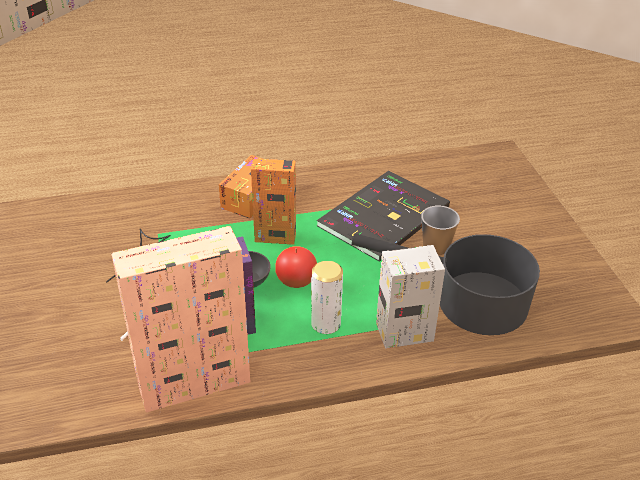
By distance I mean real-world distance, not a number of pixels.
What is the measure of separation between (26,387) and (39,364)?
50mm

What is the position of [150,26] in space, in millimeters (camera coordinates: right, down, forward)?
(-869, -1095, 4057)

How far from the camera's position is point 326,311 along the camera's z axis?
53.56 inches

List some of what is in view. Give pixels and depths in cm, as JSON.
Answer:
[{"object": "can", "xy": [326, 297], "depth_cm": 133.9}]

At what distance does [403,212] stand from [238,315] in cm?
56.1

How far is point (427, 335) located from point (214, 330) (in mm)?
389

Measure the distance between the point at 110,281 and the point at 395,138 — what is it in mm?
1981

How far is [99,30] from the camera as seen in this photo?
4.013 m

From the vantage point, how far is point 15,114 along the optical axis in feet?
11.093

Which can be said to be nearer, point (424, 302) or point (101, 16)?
point (424, 302)

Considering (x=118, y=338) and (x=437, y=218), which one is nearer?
(x=118, y=338)

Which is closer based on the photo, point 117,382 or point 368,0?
point 117,382

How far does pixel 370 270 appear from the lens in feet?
5.030

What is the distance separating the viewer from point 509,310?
1370 millimetres

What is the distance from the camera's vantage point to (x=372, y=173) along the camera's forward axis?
5.853 ft

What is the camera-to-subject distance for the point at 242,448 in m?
2.105

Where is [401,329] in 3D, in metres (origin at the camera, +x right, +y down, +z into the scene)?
(0.140, 0.153, 1.354)

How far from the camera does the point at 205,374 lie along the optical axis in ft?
4.142
